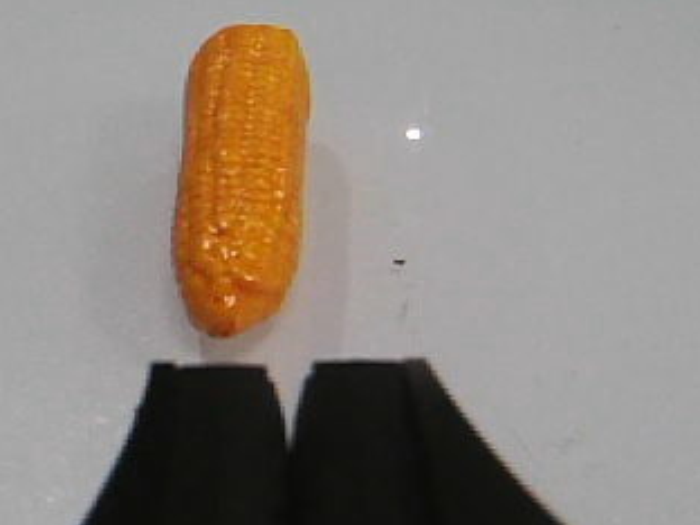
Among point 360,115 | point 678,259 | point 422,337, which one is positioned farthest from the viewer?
point 360,115

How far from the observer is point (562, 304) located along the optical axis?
34.4cm

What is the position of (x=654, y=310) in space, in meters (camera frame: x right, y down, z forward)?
(0.090, 0.014, 0.342)

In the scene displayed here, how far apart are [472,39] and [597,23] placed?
54 millimetres

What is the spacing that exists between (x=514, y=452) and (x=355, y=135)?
0.492 feet

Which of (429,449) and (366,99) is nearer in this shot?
(429,449)

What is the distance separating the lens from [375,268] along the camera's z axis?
14.03 inches

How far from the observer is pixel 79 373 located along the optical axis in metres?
0.324

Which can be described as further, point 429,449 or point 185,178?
point 185,178

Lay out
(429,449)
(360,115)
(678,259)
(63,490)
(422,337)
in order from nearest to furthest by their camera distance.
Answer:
1. (429,449)
2. (63,490)
3. (422,337)
4. (678,259)
5. (360,115)

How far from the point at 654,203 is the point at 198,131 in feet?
0.507

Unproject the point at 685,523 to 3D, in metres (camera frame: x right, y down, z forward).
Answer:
(0.082, 0.063, 0.288)

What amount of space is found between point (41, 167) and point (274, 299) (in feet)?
0.431

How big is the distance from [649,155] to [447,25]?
11.5cm

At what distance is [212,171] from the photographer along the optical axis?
330 mm

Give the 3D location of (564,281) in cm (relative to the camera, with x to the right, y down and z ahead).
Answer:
(6.6, 0.5, 35.1)

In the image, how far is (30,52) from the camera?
46.0 centimetres

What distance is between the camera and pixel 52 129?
416 mm

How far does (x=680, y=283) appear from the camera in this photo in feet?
1.148

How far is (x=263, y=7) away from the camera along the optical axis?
0.486 m

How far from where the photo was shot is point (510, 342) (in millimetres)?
332

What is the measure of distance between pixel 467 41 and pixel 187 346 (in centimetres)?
20.0
